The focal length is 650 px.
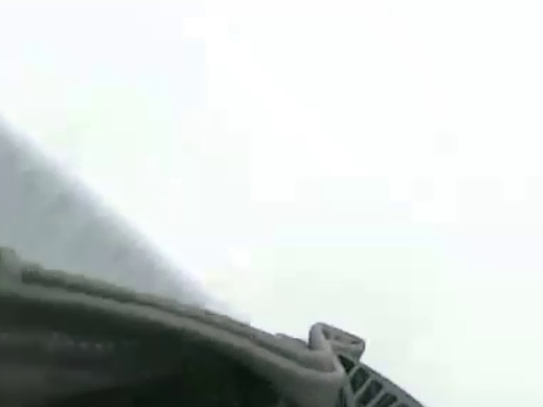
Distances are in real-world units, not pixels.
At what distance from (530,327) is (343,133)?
0.617ft

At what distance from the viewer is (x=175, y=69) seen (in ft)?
1.54

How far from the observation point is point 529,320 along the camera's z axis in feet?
1.42

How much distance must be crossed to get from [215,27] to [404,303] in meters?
0.23

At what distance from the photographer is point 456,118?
42.2 cm

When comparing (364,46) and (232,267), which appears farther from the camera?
(232,267)

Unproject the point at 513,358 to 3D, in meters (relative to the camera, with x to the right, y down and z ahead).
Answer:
(0.172, 0.110, 0.443)

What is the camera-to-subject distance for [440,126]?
427mm

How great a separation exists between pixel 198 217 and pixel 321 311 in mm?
118

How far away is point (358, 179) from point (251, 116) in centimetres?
8.9

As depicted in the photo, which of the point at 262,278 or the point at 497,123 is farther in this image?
the point at 262,278

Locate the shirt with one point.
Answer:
(70, 347)

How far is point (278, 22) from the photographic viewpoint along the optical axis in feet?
1.45

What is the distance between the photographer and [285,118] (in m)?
0.46

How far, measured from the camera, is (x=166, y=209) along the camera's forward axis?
50.7cm

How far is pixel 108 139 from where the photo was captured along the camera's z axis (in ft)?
1.63

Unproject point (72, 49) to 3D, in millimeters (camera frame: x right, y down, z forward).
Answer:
(-138, -107, 479)
